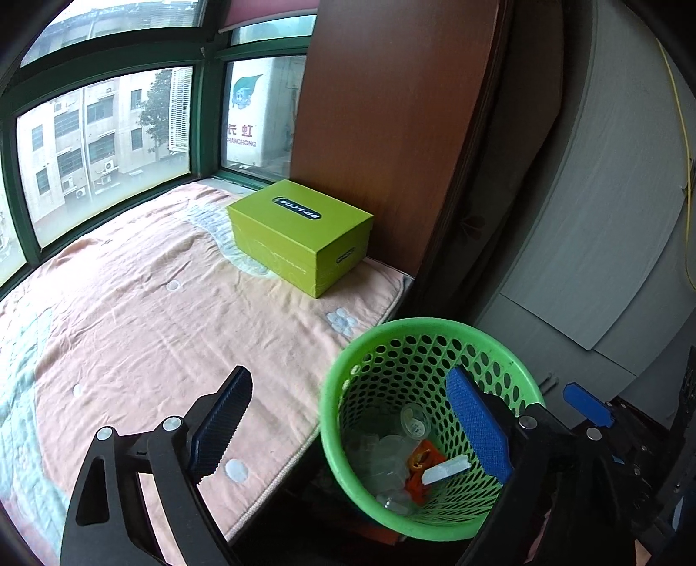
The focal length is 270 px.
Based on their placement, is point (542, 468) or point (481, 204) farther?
point (481, 204)

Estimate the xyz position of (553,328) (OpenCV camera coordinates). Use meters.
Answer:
(0.577, 0.091, 0.585)

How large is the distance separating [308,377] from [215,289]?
206 millimetres

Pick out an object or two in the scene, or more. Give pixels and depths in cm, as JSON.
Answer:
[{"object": "brown wooden panel", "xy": [383, 109], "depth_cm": 33.7}, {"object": "pink blanket", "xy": [131, 314], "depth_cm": 31.0}, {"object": "lime green box", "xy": [300, 237], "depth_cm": 35.5}, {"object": "white foam block", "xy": [446, 469], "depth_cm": 32.3}, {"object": "green perforated basket", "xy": [331, 383], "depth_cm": 25.2}]

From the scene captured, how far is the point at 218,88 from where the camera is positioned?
22.28 inches

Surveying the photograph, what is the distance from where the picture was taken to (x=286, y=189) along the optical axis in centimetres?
45.6

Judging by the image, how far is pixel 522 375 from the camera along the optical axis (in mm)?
287

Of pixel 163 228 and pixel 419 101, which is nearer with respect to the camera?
pixel 419 101

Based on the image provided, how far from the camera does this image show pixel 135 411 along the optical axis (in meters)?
0.21

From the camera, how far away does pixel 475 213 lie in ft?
2.12

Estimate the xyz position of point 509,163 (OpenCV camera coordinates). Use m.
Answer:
(0.409, -0.336, 0.523)

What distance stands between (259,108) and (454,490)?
4.055 ft

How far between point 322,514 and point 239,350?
1.082ft

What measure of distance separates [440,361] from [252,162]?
101.4cm

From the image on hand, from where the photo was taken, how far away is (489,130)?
1.658 feet

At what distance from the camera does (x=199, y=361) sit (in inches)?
11.30

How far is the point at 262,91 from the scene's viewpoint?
748mm
